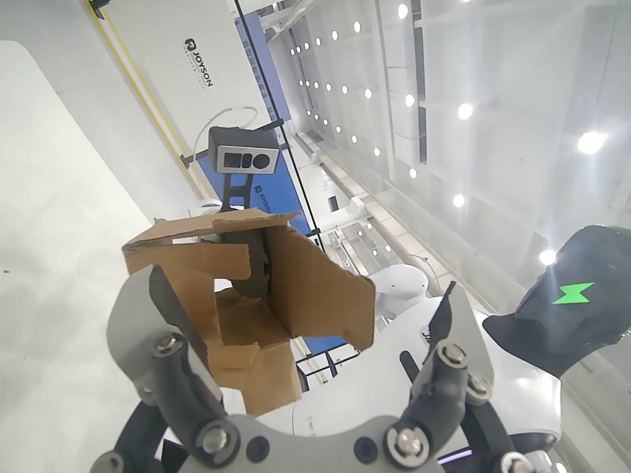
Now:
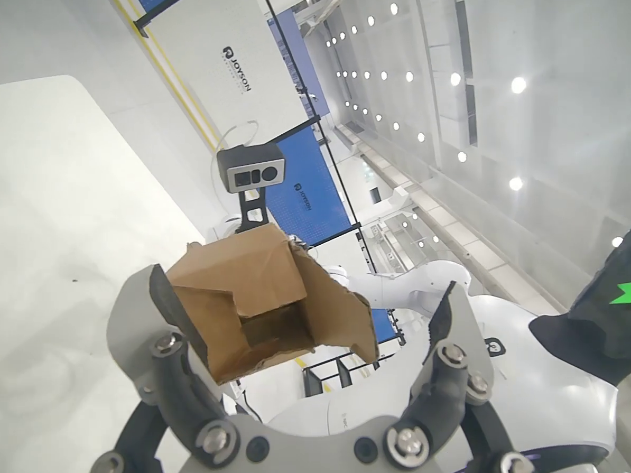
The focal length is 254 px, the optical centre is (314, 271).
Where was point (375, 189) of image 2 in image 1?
[333, 198]
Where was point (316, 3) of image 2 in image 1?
[282, 11]
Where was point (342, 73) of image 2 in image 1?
[305, 82]
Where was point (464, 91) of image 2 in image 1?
[417, 112]
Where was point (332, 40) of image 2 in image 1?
[296, 49]
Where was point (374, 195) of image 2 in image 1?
[332, 204]
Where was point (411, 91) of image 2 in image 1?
[369, 108]
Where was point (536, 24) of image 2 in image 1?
[484, 56]
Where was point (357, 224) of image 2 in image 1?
[316, 230]
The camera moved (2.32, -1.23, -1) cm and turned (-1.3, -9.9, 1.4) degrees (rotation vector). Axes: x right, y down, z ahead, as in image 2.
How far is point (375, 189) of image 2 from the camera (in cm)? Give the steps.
Match in image 1: (333, 198)
Lens distortion: small
Without the rotation = (333, 198) rotated by (1.3, 9.9, -1.4) degrees = (377, 189)
Shift in x = 377 − 375 = 2 px, too small to triangulate
Depth ≈ 653.5 cm
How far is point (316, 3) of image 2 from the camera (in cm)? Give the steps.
Match in image 1: (282, 11)
Lens distortion: too large to triangulate
Depth ≈ 479.7 cm
